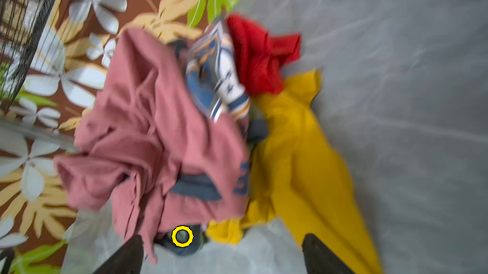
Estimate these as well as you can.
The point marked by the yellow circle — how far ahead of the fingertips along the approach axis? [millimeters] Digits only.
101
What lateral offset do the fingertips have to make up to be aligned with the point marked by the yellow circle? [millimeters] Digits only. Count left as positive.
48
